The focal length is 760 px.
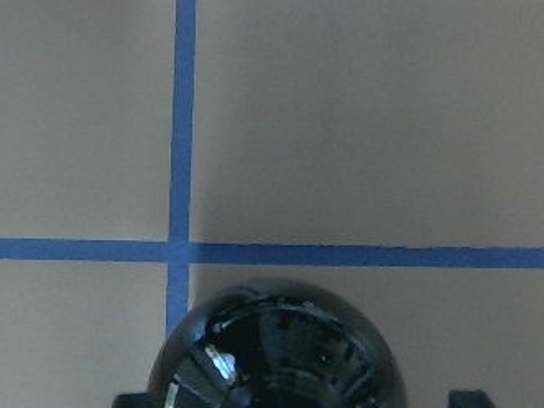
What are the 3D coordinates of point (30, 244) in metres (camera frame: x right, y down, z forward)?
(-0.115, 0.019, 0.359)

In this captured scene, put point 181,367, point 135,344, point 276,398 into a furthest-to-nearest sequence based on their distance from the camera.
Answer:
point 135,344 → point 181,367 → point 276,398

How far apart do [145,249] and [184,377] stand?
167 millimetres

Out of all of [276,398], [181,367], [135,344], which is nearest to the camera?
[276,398]

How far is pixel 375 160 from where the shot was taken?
1.208 ft

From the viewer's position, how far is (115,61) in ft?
1.20

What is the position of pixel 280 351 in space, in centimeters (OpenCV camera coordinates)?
(0.2, 3.7, 19.5)

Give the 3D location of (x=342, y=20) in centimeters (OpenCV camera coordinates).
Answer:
(3.5, -9.0, 37.0)

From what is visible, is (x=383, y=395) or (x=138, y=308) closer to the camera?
(x=383, y=395)

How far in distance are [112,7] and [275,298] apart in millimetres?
215

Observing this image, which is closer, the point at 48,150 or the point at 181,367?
the point at 181,367

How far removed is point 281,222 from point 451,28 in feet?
0.41

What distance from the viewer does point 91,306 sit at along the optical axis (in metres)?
0.36

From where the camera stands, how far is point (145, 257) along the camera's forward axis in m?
0.36

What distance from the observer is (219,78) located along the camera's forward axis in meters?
0.37

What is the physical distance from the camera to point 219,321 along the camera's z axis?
0.667ft

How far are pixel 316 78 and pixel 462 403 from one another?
0.785 ft

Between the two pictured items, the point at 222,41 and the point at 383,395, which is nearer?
the point at 383,395

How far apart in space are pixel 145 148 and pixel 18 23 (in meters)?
0.09

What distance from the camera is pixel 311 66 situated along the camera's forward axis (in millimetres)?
369

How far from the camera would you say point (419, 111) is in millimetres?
370

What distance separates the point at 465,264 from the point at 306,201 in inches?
3.19

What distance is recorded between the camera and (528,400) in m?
0.37
